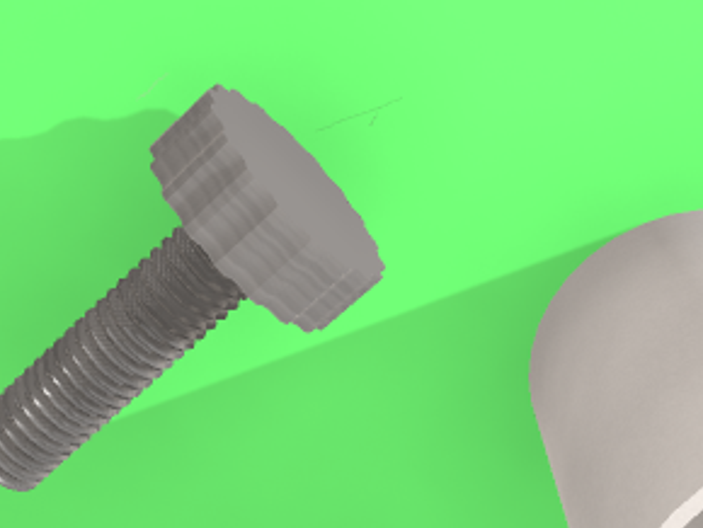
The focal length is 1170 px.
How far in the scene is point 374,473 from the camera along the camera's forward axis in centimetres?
27.6

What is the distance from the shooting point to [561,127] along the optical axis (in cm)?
24.6

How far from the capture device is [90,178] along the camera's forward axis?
0.249 metres

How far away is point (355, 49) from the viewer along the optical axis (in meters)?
0.240

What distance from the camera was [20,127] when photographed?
246mm

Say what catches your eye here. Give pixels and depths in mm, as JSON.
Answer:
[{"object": "bolt", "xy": [178, 291], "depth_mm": 224}]

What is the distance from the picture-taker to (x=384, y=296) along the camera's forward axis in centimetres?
25.9
